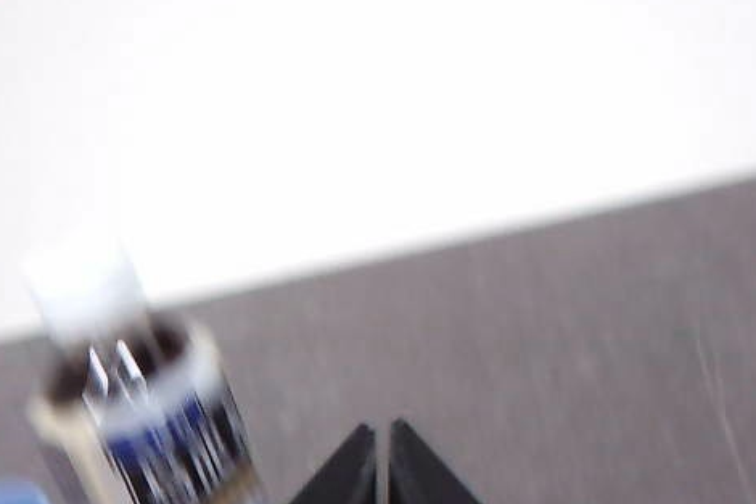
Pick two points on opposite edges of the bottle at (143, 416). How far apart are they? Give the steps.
Real span ≈ 6.2 cm
Edges: (45, 458), (226, 382)
Span in pixels = √((226 - 45)² + (458 - 382)²) = 196 px
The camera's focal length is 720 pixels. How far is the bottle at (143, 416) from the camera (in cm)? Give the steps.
Depth = focal length · real span / span in pixels = 720 · 6.2 / 196 = 22.8 cm
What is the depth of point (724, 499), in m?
0.350
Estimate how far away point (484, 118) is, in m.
0.688
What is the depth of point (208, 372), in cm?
24.0
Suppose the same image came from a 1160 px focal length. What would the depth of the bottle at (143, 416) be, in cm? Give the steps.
Depth = focal length · real span / span in pixels = 1160 · 6.2 / 196 = 36.7 cm
